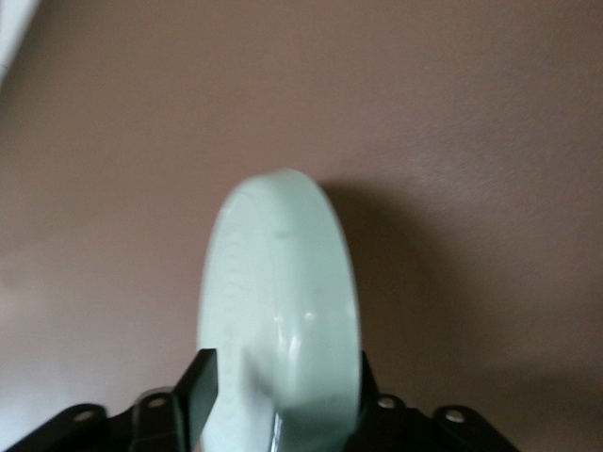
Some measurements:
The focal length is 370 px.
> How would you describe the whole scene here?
A glossy, pale green object with a rounded top stands between two black gripper jaws fitted with screws. Behind it is a plain brownish surface with a soft dark shadow to the right. The view is slightly blurry, and a bit of something white shows in the top left corner.
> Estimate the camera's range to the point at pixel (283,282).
5 inches.
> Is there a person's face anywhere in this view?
No, there is no face in view.
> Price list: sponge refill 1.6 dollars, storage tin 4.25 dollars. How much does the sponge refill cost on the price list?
1.6 dollars
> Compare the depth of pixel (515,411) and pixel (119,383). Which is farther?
Pixel (119,383).
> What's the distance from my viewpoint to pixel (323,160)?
9 inches.
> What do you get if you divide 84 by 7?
84 divided by 7 is 12.
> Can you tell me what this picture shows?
A smooth, rounded, pale mint-green object sits between the two black jaws of a gripper, in front of a plain brownish surface.
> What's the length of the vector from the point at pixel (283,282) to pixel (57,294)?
18 inches.
